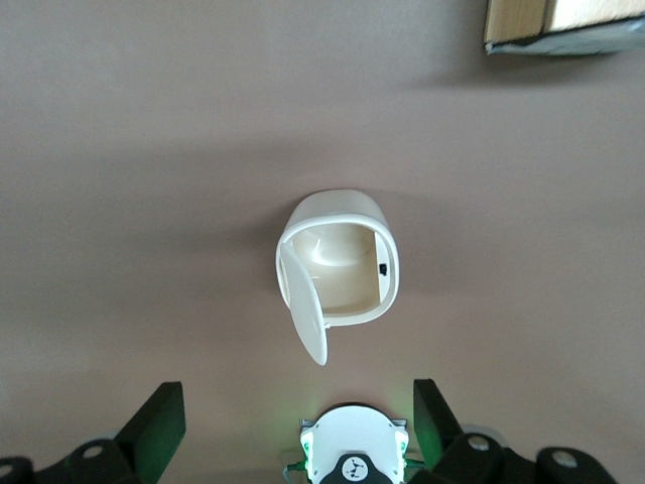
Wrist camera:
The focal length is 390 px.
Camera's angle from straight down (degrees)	24°
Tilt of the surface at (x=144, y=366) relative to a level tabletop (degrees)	0°
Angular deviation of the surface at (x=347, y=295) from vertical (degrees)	5°
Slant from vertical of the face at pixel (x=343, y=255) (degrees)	89°
